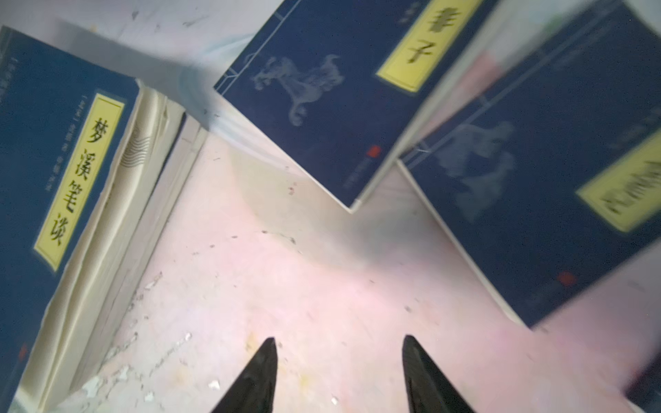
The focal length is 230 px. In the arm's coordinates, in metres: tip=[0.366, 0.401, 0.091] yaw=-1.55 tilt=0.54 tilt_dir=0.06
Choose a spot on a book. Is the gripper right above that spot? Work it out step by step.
Book: pixel (533, 175)
Going straight down, the gripper lands at: (333, 293)
Error right in the picture ≈ 0.135 m
Error up in the picture ≈ 0.078 m
Picture right, in the arm's axes = (cos(yaw), sin(yaw)) = (cos(-1.55), sin(-1.55)) = (0.021, -1.000)
Picture up, in the arm's axes = (-sin(yaw), cos(yaw)) = (1.000, 0.021)
Move = error right · picture right + error up · picture up = 0.135 · (0.021, -1.000) + 0.078 · (1.000, 0.021) = (0.081, -0.133) m
Target = tip + move = (0.366, 0.401) + (0.081, -0.133) = (0.447, 0.268) m
Distance to move = √(0.081² + (-0.133)²) = 0.156 m
Lined up (within 0.02 m)? 0.156 ≥ 0.02, so no
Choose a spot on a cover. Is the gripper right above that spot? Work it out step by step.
Cover: pixel (334, 76)
Going straight down, the gripper lands at: (333, 293)
Error right in the picture ≈ -0.001 m
Error up in the picture ≈ 0.145 m
Picture right, in the arm's axes = (cos(yaw), sin(yaw)) = (cos(-1.55), sin(-1.55)) = (0.021, -1.000)
Picture up, in the arm's axes = (-sin(yaw), cos(yaw)) = (1.000, 0.021)
Move = error right · picture right + error up · picture up = -0.001 · (0.021, -1.000) + 0.145 · (1.000, 0.021) = (0.145, 0.004) m
Target = tip + move = (0.366, 0.401) + (0.145, 0.004) = (0.511, 0.405) m
Distance to move = √(0.145² + 0.004²) = 0.145 m
Lined up (within 0.02 m)? 0.145 ≥ 0.02, so no
